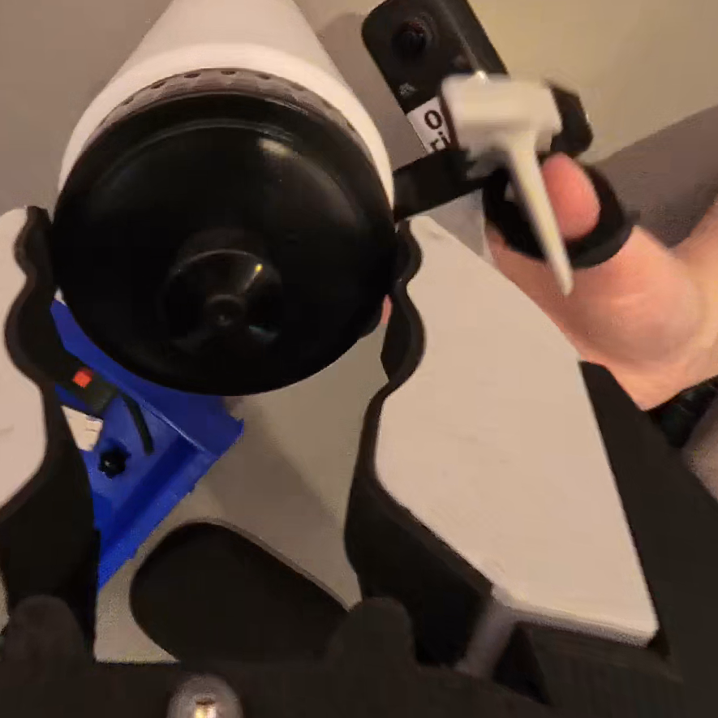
### Who is nearer to the camera, the spot at pixel column 63, row 509 or the spot at pixel column 561, row 96?
The spot at pixel column 63, row 509

### What's the distance to the spot at pixel column 72, row 260 from the camera position? Report lengths in inches.
4.5 in

### From where the camera stands, is the spot at pixel column 160, row 272 or the spot at pixel column 16, row 587 closer?
The spot at pixel column 16, row 587

### How far does the spot at pixel column 605, row 686 lie from the point of view of this shot? Report lengths in inches.
2.6 in

### Give the depth of the spot at pixel column 545, row 137 relative to the camera. Report lengths in inches.
7.5 in

